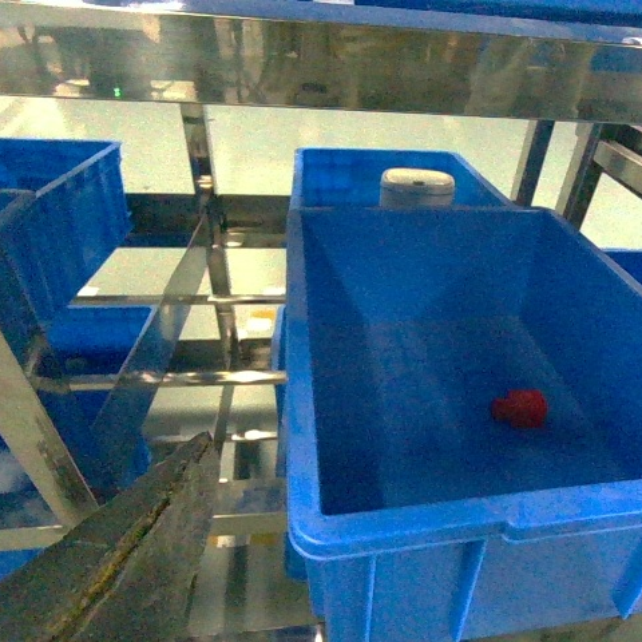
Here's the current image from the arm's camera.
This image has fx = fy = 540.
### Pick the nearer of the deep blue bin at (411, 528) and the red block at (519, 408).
deep blue bin

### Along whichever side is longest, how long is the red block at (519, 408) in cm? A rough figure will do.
6

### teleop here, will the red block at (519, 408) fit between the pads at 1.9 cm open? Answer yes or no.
No

